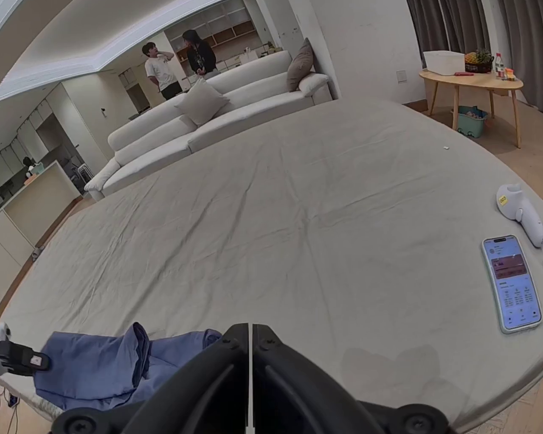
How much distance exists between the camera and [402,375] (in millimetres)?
214

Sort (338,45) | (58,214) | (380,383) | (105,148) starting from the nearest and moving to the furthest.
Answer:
1. (380,383)
2. (338,45)
3. (58,214)
4. (105,148)

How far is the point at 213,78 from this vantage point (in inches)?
89.07

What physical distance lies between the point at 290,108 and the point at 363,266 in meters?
1.782

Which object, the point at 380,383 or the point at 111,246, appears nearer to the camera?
the point at 380,383

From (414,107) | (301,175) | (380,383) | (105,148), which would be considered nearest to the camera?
(380,383)

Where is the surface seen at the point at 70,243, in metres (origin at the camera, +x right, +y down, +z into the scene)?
(-0.938, 0.117, 0.863)

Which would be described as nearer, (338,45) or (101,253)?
(101,253)

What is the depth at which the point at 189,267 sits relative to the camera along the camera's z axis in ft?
1.531

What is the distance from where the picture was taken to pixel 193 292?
411 mm

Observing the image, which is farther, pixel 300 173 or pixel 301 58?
pixel 301 58

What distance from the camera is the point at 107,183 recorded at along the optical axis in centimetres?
216.9

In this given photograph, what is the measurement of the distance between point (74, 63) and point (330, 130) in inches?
230.94

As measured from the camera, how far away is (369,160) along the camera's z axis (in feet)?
1.789

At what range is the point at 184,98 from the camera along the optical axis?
86.79 inches

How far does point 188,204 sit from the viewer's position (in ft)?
2.255

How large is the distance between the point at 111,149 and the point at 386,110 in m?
5.617

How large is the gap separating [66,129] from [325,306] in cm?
594.9

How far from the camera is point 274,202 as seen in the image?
54.1 cm

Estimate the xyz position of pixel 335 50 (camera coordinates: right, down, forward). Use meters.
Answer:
(0.491, -1.210, 1.471)

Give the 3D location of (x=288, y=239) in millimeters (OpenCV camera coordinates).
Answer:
(31, 40, 441)

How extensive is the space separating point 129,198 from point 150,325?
0.791 metres

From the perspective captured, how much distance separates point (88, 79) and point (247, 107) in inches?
196.12
